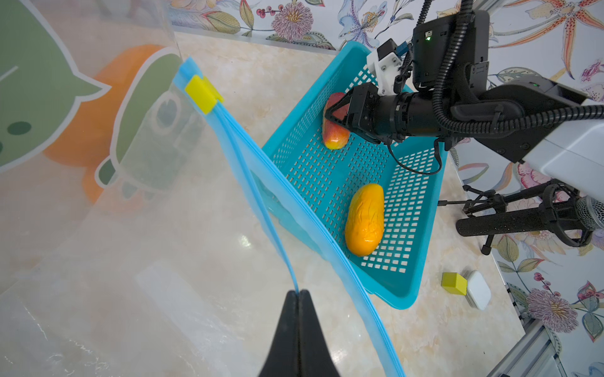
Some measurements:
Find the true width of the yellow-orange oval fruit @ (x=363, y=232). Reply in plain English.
0.058 metres wide.

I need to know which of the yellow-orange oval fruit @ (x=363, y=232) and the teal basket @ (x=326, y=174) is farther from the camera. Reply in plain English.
The teal basket, by depth.

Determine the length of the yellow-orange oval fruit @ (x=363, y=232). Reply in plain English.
close to 0.110 metres

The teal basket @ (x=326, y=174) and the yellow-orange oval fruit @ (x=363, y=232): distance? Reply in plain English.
About 0.118 metres apart.

